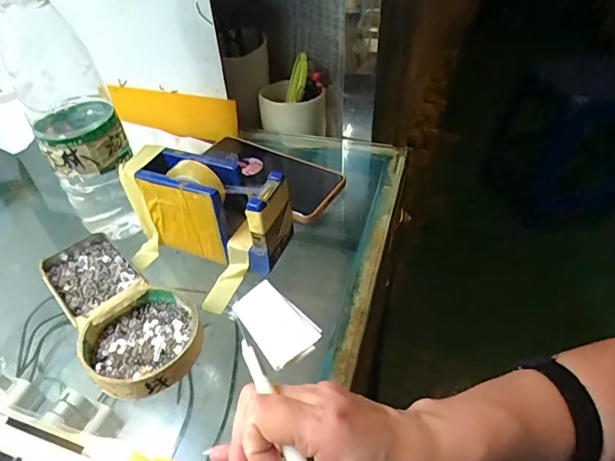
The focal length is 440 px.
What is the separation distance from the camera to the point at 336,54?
593mm

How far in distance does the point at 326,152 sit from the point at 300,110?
5.9cm

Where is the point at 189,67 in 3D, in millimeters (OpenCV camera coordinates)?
(-137, -190, 512)

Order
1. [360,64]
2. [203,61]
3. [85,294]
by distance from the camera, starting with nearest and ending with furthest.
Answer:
[85,294]
[203,61]
[360,64]

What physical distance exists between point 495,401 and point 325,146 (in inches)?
13.28

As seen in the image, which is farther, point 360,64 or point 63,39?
point 360,64

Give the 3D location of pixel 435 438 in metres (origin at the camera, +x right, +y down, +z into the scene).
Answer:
(0.073, 0.119, 0.250)

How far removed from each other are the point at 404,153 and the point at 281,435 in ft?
1.20

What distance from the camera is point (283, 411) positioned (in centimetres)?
22.0

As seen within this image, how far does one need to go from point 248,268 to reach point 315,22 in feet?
1.16

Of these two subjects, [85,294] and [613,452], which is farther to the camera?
[85,294]

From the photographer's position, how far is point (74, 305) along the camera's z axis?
0.36 m

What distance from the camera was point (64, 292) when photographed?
0.37m

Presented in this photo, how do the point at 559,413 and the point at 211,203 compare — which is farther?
the point at 211,203

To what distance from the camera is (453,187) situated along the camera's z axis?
512 mm

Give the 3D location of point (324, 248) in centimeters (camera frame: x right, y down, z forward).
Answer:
(2.6, 2.7, 64.6)

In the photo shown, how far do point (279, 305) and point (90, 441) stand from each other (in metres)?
0.15

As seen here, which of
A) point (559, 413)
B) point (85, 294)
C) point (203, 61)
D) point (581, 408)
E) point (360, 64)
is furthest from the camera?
point (360, 64)

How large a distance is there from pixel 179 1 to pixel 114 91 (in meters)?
0.17

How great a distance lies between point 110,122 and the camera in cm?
36.5

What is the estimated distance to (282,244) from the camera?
0.37 m

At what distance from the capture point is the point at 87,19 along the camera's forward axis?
0.51 m

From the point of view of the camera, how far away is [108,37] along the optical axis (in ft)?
1.70
